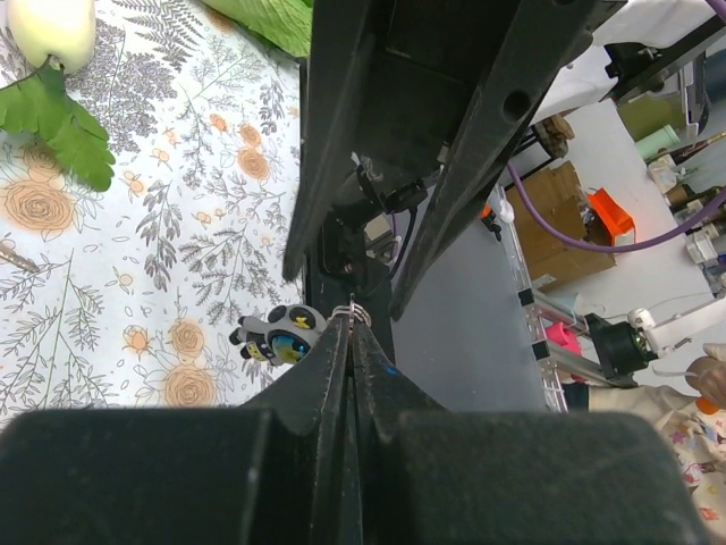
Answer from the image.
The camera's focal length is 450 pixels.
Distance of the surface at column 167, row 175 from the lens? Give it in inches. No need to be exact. 16 in
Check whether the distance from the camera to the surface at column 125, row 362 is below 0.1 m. no
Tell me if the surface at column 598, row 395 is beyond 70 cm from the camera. yes
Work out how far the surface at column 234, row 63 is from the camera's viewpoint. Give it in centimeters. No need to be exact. 54 cm
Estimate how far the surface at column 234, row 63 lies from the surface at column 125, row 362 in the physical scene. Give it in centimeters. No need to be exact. 39 cm
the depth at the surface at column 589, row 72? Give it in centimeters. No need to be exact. 42 cm
